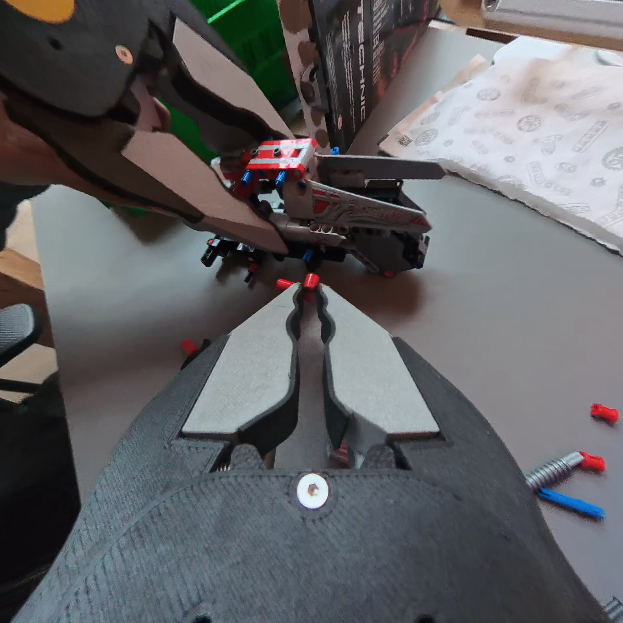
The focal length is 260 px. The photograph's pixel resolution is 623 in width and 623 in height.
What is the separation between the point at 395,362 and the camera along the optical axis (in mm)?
85

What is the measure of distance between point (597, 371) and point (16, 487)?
0.40 meters

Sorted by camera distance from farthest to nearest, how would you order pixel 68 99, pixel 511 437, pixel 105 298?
pixel 105 298, pixel 511 437, pixel 68 99

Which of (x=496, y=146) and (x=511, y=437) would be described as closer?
(x=511, y=437)

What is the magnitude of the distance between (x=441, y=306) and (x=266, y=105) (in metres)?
0.17

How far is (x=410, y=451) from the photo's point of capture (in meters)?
0.06

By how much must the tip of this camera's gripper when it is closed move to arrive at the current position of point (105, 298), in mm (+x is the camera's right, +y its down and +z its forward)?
(-204, 1, 107)

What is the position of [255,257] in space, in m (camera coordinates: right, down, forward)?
(-0.049, -0.048, 0.230)

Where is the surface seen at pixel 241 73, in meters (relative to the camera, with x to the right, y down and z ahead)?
(-0.040, -0.135, 0.149)

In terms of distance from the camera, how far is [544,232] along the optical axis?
19.4 centimetres

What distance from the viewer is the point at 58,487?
21.1 centimetres

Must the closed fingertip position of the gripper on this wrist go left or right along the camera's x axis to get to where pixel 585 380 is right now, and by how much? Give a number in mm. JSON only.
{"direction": "right", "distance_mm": 158}

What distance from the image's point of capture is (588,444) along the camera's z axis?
138 millimetres

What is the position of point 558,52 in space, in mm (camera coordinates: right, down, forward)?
(235, -246, 248)

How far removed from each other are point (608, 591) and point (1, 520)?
35.3 centimetres

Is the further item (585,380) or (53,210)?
(53,210)

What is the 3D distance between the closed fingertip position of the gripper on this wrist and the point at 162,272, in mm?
183

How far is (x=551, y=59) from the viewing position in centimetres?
23.7

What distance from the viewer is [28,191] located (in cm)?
16.9

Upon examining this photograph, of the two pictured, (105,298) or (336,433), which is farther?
(105,298)

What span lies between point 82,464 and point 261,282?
18.8 cm

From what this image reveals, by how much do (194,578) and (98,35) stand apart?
178 mm

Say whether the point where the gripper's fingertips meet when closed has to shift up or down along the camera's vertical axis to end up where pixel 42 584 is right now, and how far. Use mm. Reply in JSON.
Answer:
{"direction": "down", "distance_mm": 58}

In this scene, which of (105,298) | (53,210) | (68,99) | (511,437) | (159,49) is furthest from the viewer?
(53,210)

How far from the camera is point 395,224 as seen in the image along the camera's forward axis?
142 mm

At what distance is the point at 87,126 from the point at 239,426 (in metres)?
0.13

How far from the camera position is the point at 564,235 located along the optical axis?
7.46 inches
